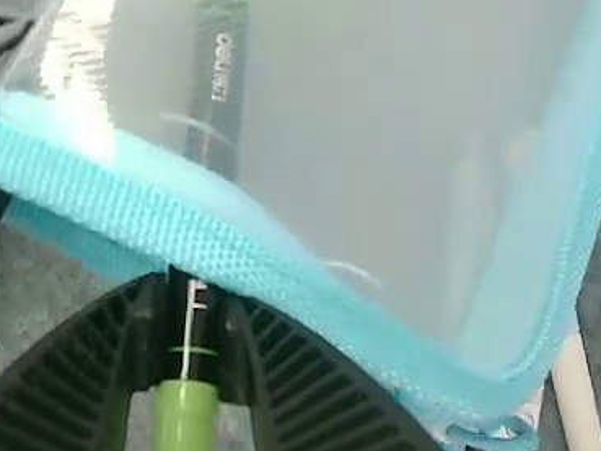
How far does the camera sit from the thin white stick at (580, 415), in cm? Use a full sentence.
The camera sees the thin white stick at (580, 415) at a depth of 26.0cm.
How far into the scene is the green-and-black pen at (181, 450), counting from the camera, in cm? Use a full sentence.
In camera coordinates, the green-and-black pen at (181, 450) has a depth of 12.2cm.
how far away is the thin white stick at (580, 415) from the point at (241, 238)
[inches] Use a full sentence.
The point at (241, 238) and the thin white stick at (580, 415) are 6.9in apart.
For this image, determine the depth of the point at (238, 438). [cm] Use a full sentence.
The distance from the camera to the point at (238, 438) is 25.4cm.
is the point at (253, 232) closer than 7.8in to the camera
yes
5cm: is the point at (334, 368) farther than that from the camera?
yes
